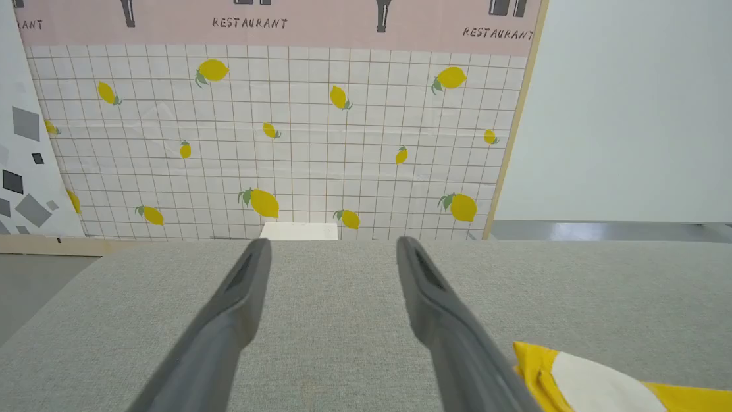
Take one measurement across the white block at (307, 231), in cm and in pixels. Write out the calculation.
Physical size: about 21.8 cm
Opposite edges: (261, 231), (337, 231)
Size in the image = 337 - 261 = 76 px
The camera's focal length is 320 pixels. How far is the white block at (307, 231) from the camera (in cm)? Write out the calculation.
Depth = focal length * physical size / size in the image = 320 * 21.8 / 76 = 91.8 cm
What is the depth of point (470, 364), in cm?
6.4
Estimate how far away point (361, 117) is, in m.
0.833
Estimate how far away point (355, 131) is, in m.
0.850
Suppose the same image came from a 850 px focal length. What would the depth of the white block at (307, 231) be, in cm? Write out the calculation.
Depth = focal length * physical size / size in the image = 850 * 21.8 / 76 = 243.8 cm
